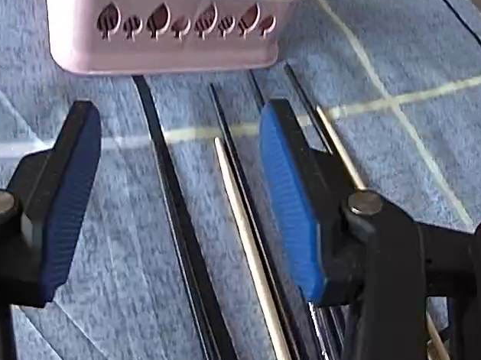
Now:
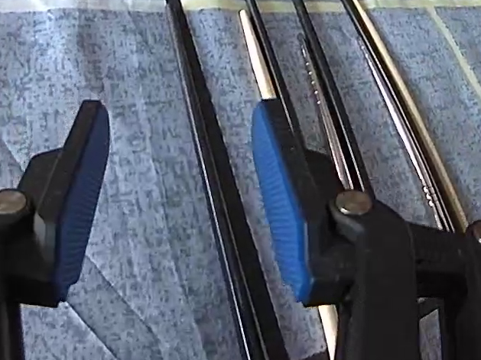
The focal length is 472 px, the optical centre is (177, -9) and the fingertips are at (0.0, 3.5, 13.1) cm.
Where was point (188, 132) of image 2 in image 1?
[172, 247]
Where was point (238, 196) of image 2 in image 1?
[214, 296]
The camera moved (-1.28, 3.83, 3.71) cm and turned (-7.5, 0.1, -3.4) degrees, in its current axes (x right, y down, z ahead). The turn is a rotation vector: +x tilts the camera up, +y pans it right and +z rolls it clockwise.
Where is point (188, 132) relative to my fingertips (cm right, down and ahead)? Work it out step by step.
Same point in image 1: (172, 247)
Lens distortion: too large to triangulate
Depth by eye ≈ 16.6 cm
Right of the camera = (x − centre x) × depth / focal length = (188 − 177) × 16.6 / 472 = 0.4 cm
Down from the camera = (y − centre y) × depth / focal length = (132 − (-9)) × 16.6 / 472 = 5.0 cm
Offset = (right, down, depth) − fingertips = (0.4, 5.0, 16.6) − (0.0, 3.5, 13.1) = (0.4, 1.5, 3.5) cm
Between the fingers? no
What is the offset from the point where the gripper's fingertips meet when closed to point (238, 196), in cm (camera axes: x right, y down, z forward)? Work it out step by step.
Same point in image 1: (214, 296)
Lens distortion: significant, but it mostly cancels in the depth
Corrected for the turn = (214, 296) rotated by (7.5, -0.1, 3.4) degrees = (195, 216)
Shift in x = 195 − 238 = -43 px
Pixels from centre = 195 − 177 = 18 px
Depth = (focal length × move right − pixels from centre × move ahead) / shift = (472 × (-1.28) − 18 × 3.71) / (-43) = (-604.16 − 66.78) / (-43) = -670.94 / (-43) = 15.6 cm
Right of the camera ≈ 2.2 cm
Down from the camera ≈ 7.3 cm
Offset = (right, down, depth) − fingertips = (2.2, 7.3, 15.6) − (0.0, 3.5, 13.1) = (2.2, 3.8, 2.5) cm
Between the fingers? no
